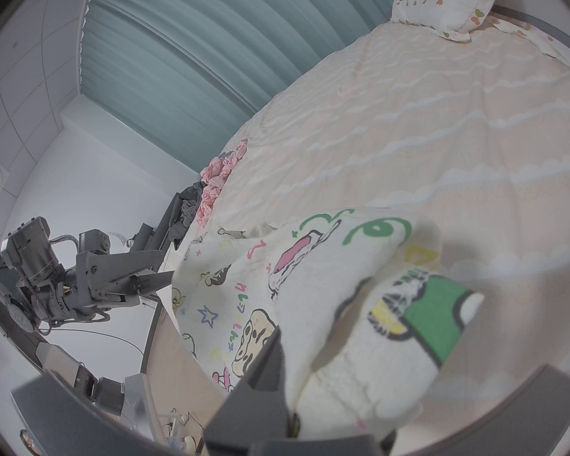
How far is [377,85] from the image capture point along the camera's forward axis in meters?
0.27

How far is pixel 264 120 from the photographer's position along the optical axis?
2.830 ft

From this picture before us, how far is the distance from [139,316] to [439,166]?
3.30 meters

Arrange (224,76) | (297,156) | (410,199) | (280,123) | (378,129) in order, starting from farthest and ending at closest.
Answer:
(224,76) > (280,123) > (297,156) > (378,129) > (410,199)

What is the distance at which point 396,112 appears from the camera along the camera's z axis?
203 millimetres

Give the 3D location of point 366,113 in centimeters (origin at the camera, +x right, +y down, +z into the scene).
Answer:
(13.5, -19.4, 25.3)

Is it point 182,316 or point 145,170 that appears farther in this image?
point 145,170

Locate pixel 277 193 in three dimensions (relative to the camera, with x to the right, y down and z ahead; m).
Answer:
(-0.015, -0.066, 0.335)

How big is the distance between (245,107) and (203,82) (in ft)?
1.53

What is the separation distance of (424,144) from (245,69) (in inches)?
65.08

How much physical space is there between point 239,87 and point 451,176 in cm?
179.3

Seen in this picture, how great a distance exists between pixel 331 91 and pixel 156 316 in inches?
129.09

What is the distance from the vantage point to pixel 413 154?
0.521 feet

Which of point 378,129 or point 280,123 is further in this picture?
point 280,123

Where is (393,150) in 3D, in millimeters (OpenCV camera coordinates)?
(129, -94, 181)

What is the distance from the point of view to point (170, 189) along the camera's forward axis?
2388mm

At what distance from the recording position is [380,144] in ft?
0.66

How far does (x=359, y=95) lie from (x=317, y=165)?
0.20m

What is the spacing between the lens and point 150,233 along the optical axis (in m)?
2.18

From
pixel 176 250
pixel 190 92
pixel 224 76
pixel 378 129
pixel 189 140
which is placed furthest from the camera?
pixel 189 140

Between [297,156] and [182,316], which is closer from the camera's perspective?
[182,316]

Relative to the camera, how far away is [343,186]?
218mm

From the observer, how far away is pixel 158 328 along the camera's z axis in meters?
2.10
